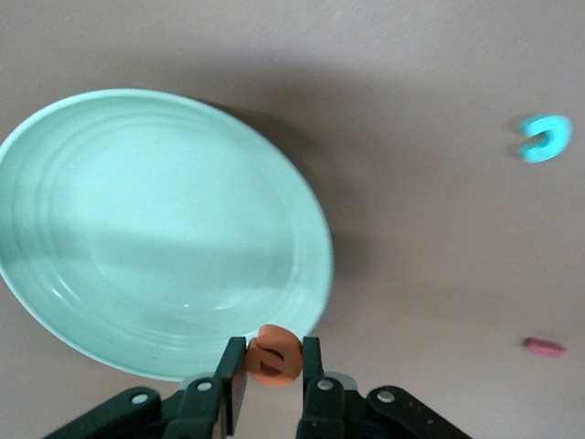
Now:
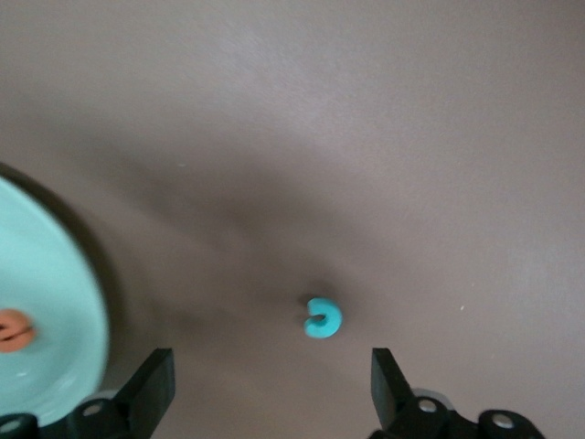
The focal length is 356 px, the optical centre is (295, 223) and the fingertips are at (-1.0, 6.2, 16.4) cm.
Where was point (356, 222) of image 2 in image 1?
out of view
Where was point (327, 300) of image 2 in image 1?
[547, 114]
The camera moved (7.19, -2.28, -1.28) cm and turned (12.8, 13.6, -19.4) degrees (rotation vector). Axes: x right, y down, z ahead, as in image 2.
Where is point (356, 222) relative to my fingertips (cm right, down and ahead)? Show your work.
In image 1: out of view, so can't triangulate
Depth by eye ≈ 21.8 cm
Right of the camera = (x - centre x) * depth / focal length = (356 - 295) * 21.8 / 356 = 3.7 cm
Down from the camera = (y - centre y) * depth / focal length = (222 - 223) * 21.8 / 356 = -0.1 cm
Offset = (right, down, depth) - fingertips = (3.7, -0.1, 21.8) - (-1.0, 6.2, 16.4) = (4.7, -6.3, 5.4) cm
Between the fingers? no
